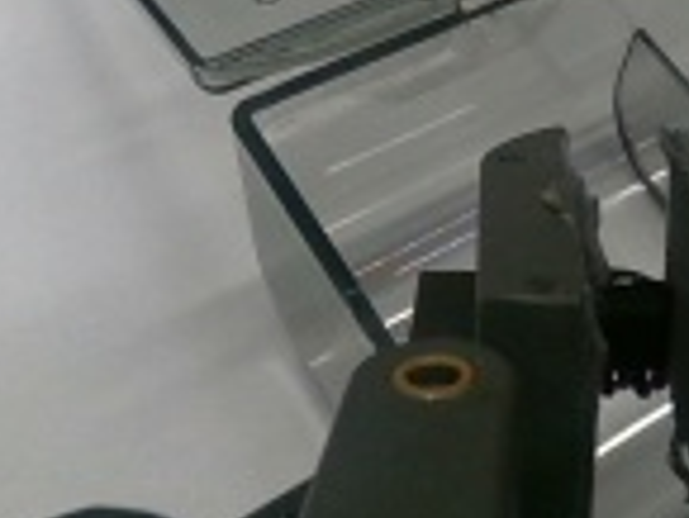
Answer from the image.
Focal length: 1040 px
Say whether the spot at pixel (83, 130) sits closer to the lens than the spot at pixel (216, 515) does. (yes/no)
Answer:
No
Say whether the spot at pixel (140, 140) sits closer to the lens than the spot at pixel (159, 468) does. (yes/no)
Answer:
No
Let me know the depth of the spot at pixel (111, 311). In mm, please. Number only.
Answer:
152
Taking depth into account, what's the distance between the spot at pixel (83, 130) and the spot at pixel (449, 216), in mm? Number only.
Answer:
58
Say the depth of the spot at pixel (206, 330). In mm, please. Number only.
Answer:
151
